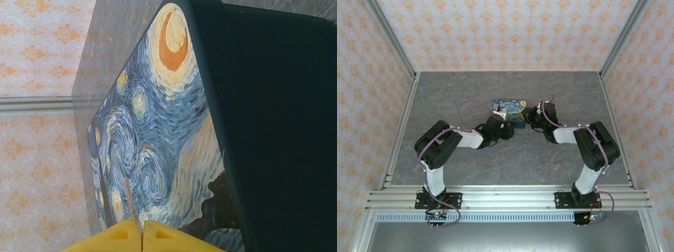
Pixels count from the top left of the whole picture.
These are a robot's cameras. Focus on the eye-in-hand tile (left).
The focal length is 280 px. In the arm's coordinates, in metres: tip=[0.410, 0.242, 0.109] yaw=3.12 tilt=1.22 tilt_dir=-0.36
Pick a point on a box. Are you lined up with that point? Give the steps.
Box: at (156, 139)
Going straight down, the gripper lands at: (185, 226)
Error right in the picture ~ -0.023 m
Error up in the picture ~ 0.029 m
Picture right, in the arm's axes = (cos(yaw), sin(yaw)) = (cos(3.12), sin(3.12)) = (-1.000, 0.022)
Picture up, in the arm's axes = (-sin(yaw), cos(yaw)) = (-0.022, -1.000)
Move = error right * picture right + error up * picture up = -0.023 * (-1.000, 0.022) + 0.029 * (-0.022, -1.000) = (0.022, -0.030) m
New position = tip + move = (0.410, 0.242) + (0.022, -0.030) = (0.432, 0.212) m
Length of the move = sqrt(0.022**2 + (-0.030)**2) = 0.037 m
Lined up (within 0.02 m)? 0.037 >= 0.02, so no
